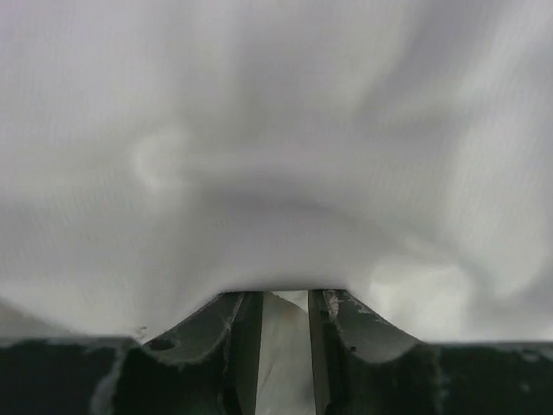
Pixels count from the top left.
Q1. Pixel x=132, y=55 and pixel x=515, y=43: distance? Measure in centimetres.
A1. About 10.9 centimetres.

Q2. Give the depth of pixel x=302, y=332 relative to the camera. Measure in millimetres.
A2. About 154 millimetres.

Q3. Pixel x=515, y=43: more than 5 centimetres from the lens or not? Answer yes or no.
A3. Yes.

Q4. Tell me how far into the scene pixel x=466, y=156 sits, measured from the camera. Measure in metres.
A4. About 0.115 metres.

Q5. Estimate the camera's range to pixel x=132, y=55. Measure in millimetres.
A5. About 116 millimetres.

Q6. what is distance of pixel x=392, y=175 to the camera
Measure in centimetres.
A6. About 11.7 centimetres.

